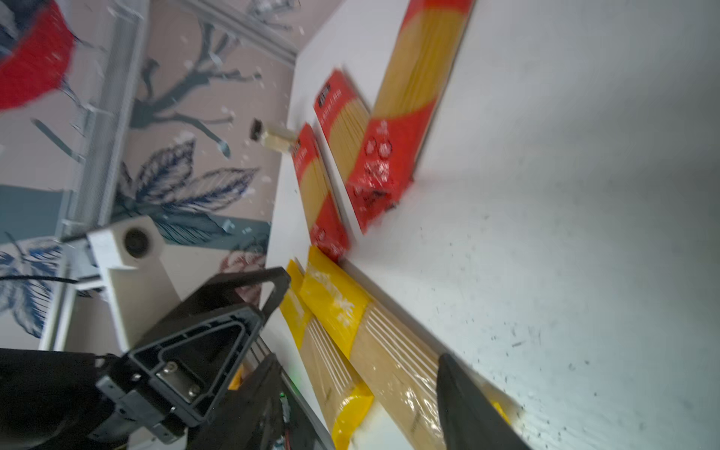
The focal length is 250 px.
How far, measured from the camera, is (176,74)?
59.8 centimetres

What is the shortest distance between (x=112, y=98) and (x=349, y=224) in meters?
0.536

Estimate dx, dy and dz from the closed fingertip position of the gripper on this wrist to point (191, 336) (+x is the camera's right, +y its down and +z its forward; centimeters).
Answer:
(-10.5, 1.8, 6.5)

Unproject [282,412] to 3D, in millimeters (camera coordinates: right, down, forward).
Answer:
(-131, 309, 436)

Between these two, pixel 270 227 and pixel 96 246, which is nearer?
pixel 96 246

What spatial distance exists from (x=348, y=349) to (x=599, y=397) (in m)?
0.226

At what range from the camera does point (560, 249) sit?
7.01 inches

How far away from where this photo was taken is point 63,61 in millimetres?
491

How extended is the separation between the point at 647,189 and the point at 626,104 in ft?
0.177

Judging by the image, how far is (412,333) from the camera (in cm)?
25.7

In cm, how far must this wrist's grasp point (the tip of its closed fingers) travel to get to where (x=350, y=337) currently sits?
22.7

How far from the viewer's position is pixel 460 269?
0.235m

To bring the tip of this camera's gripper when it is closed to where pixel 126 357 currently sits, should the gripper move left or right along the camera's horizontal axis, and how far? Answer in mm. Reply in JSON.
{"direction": "left", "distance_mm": 153}

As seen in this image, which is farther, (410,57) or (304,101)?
(304,101)

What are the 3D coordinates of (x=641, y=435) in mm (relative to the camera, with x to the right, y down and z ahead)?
(155, 110, 139)

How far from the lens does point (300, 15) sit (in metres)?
0.616

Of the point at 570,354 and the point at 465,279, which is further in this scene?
the point at 465,279

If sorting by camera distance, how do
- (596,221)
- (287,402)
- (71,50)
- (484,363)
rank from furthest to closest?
(71,50), (287,402), (484,363), (596,221)

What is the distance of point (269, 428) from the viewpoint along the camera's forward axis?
8.3 centimetres

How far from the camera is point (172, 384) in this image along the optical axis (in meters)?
0.160

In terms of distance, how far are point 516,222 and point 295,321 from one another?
365 mm

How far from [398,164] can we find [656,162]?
0.609 ft

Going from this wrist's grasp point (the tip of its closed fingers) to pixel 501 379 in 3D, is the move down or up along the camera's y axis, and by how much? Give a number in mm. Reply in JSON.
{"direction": "down", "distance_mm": 65}

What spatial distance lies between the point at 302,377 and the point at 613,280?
1.442 ft

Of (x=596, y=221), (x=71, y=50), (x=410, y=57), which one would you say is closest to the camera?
(x=596, y=221)

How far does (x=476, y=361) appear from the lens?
8.37 inches

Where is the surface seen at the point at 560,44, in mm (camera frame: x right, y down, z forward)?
(156, -128, 195)
